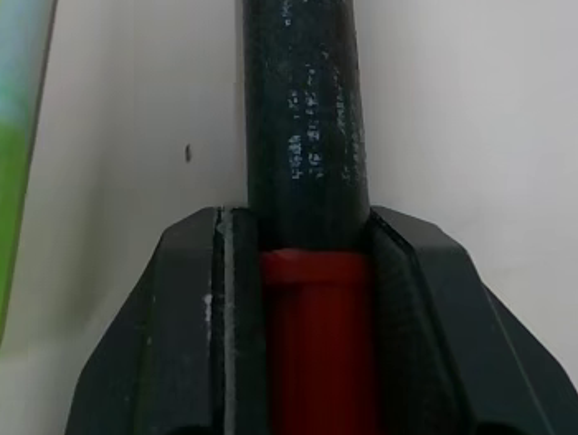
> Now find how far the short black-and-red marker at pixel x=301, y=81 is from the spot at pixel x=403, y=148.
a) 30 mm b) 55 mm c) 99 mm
a
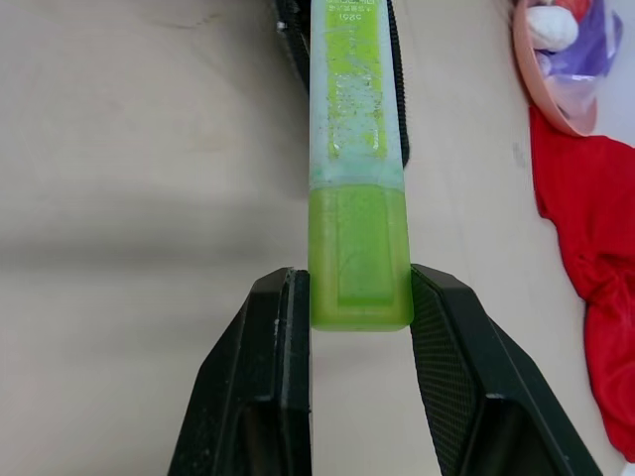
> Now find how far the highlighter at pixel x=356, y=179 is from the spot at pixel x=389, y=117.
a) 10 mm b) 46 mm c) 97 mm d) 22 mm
d
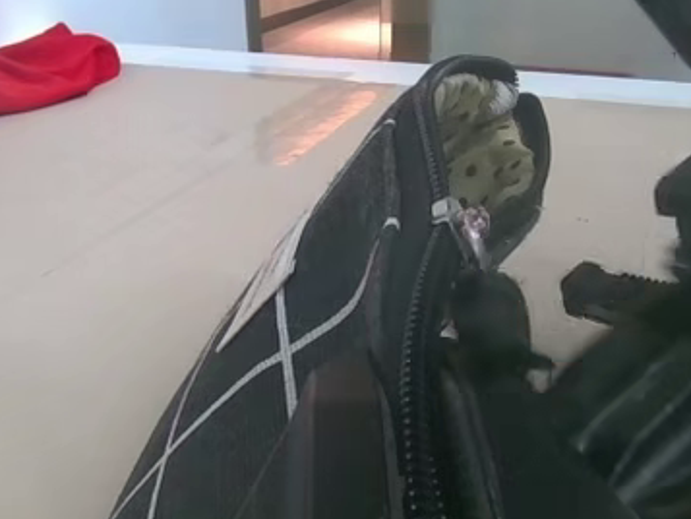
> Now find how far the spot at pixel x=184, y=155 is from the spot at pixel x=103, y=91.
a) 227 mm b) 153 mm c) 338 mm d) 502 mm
a
